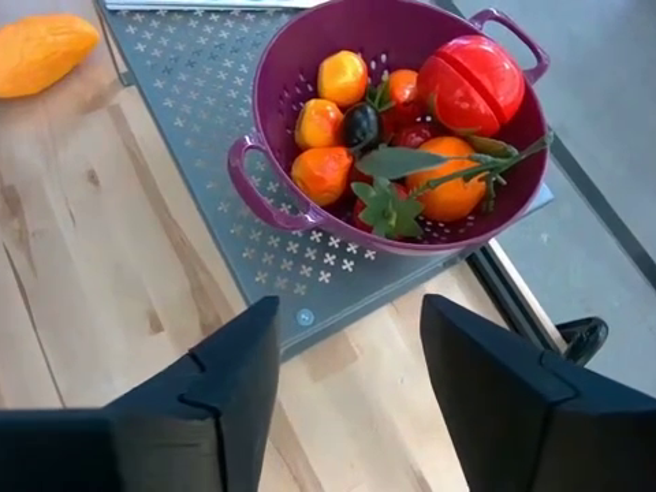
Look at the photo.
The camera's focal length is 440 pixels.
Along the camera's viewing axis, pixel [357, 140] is 232 millimeters out.
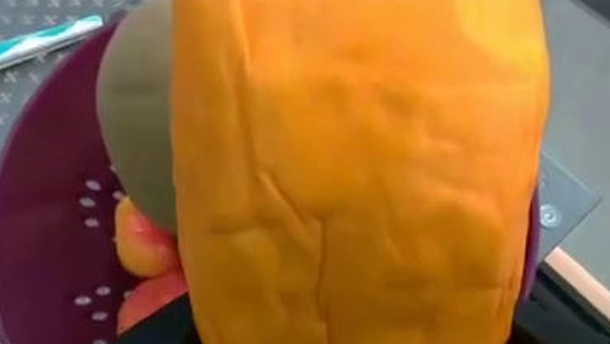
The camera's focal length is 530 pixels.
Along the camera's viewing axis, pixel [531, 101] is 69 millimeters out.
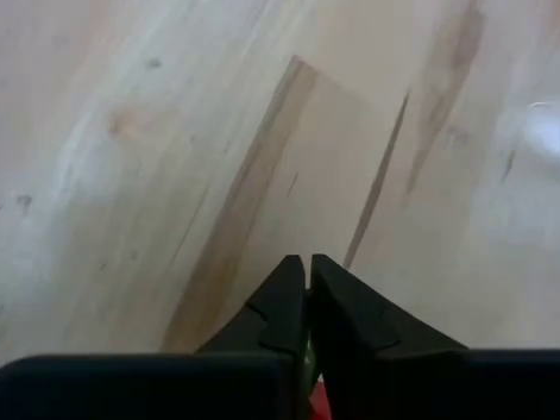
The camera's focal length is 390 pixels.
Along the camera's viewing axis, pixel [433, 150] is 143 millimeters out.
